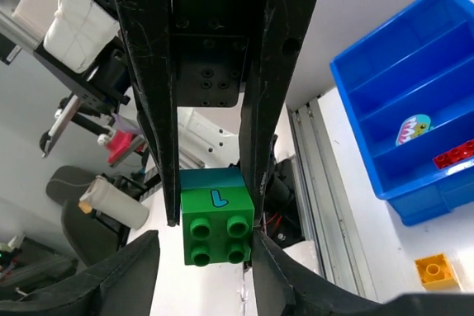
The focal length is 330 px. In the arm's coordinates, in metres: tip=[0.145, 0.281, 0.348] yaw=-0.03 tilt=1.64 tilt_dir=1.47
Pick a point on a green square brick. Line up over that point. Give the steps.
Green square brick: pixel (218, 214)
Spot straight below the gripper: (204, 237)
Gap right in the image ~ 0.014 m
Gap up in the image ~ 0.000 m
Image right, in the arm's axes = (cos(yaw), sin(yaw)) = (cos(-0.03), sin(-0.03)) = (1.000, -0.030)
Image up, in the arm's axes = (-sin(yaw), cos(yaw)) = (0.030, 1.000)
Move = gap right * image right + gap up * image up = 0.014 * (1.000, -0.030) + 0.000 * (0.030, 1.000) = (0.014, 0.000) m
Goal = tip + move = (0.145, 0.281) + (0.014, 0.000) = (0.159, 0.281) m
Distance to move = sqrt(0.014**2 + 0.000**2) = 0.014 m
Lined up to begin with (within 0.02 m)? 0.014 < 0.02, so yes
